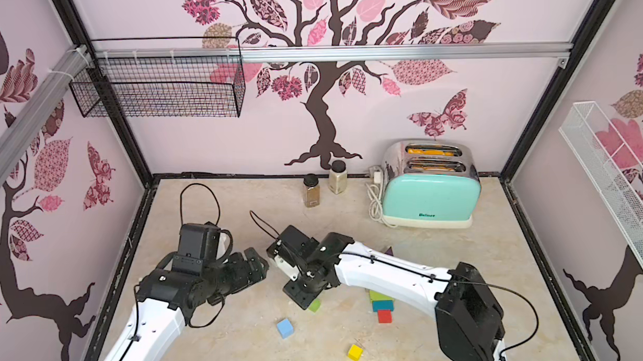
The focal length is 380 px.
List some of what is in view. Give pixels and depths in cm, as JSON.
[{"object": "small yellow cube block", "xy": [356, 352], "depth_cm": 85.7}, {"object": "white toaster power cord", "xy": [376, 194], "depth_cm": 107.8}, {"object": "mint green toaster", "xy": [435, 183], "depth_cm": 100.2}, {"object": "brown spice jar", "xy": [312, 196], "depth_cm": 112.7}, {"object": "pale spice jar", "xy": [338, 174], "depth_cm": 113.4}]
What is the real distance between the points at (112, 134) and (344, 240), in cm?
80.8
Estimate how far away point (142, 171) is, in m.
1.212
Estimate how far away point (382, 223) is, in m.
1.091
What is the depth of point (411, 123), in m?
1.139
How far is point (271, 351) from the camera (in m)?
0.885
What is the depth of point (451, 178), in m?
1.000
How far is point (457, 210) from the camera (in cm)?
103.9
